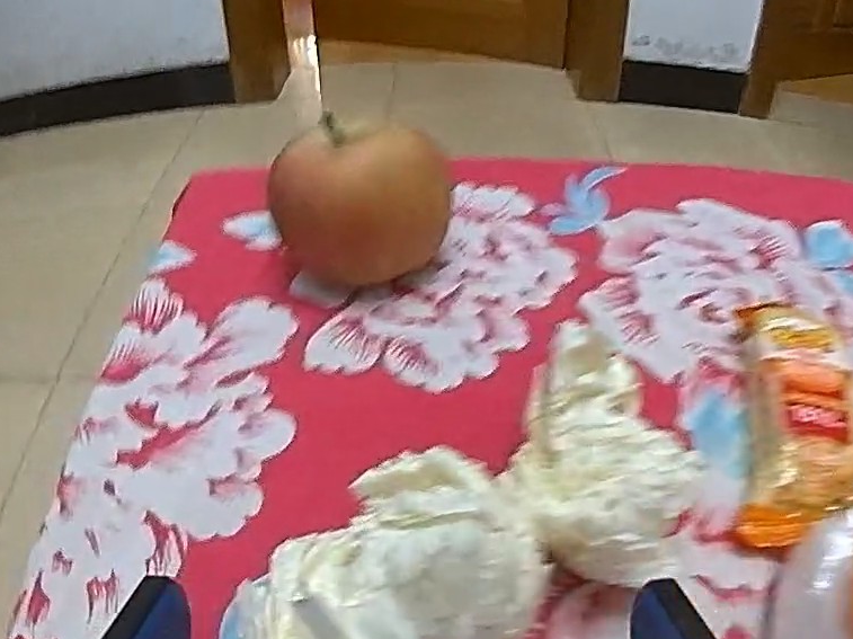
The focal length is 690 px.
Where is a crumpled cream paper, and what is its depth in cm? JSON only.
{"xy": [399, 611], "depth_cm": 13.1}
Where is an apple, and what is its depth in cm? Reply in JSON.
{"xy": [360, 204], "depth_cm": 23.4}
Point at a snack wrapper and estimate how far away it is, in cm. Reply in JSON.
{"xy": [805, 424], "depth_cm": 19.2}
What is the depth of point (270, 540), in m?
0.195
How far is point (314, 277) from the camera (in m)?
0.277
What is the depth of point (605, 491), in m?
0.155
